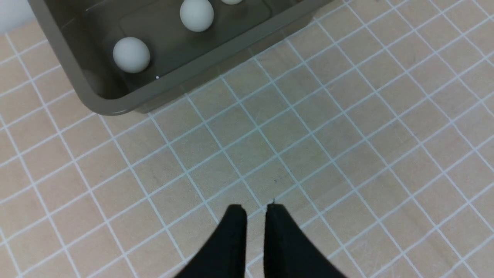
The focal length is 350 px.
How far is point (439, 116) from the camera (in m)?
0.41
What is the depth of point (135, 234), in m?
0.36
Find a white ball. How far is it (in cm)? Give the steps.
Location: (131, 51)
Edges: (113, 55), (149, 55)
Apparent span = 149 - 113 = 36 px
Actual span ~ 4.0 cm
Distance = focal length * actual span / apparent span = 350 * 4.0 / 36 = 38.9 cm
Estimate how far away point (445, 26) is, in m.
0.45
